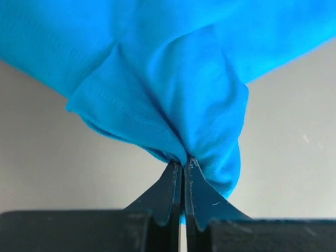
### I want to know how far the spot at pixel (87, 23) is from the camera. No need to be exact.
14 centimetres.

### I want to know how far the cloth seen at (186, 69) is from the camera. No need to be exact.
14 centimetres.

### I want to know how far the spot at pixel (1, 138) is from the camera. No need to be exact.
17 centimetres.

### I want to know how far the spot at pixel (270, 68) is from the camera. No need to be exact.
17 centimetres.

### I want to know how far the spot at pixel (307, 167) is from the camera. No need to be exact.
24 centimetres.

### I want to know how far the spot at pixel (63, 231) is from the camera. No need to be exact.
3 centimetres.

